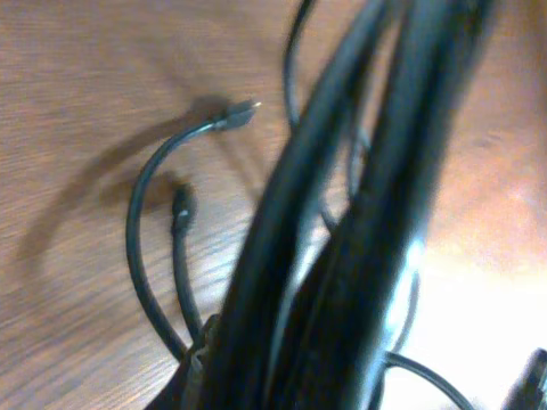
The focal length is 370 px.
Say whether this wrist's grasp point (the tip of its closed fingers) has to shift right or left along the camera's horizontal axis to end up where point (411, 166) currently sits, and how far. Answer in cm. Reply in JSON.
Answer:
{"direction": "right", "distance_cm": 2.8}

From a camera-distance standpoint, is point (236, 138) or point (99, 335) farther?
point (236, 138)

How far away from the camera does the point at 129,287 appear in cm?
16.6

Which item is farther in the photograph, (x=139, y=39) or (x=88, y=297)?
(x=139, y=39)

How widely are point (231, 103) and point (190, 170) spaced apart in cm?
5.1

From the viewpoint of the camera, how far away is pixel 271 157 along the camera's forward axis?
23.4 cm

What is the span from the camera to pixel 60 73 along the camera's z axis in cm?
15.4

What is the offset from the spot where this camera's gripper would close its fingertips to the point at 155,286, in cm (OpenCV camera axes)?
(-4.9, 0.5, 8.0)

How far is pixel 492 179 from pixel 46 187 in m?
0.506

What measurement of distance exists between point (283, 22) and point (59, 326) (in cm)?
22.4

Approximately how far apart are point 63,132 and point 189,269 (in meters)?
0.087

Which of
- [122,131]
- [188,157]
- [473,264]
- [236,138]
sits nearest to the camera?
[122,131]

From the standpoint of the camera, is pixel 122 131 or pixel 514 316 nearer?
pixel 122 131

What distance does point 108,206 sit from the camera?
16.3 cm

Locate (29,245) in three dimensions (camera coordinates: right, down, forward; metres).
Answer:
(-0.098, 0.016, 0.140)

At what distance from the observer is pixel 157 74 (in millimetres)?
185

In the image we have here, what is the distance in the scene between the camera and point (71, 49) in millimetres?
157

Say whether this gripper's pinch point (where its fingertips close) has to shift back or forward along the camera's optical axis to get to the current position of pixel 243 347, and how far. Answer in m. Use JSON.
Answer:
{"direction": "back", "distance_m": 0.038}

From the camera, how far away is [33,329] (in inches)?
5.47

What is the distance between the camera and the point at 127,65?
6.86 inches

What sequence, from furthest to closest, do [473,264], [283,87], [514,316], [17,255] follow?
[514,316] → [473,264] → [283,87] → [17,255]

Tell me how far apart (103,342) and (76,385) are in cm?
1.9

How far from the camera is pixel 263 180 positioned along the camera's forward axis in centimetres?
22.8

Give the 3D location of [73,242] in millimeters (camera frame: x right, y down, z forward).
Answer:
(-85, 16, 152)

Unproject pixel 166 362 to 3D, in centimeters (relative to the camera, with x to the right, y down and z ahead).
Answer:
(-5.2, 7.7, 17.6)

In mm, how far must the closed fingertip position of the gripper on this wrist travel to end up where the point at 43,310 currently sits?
97

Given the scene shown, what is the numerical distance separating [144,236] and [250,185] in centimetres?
7.2
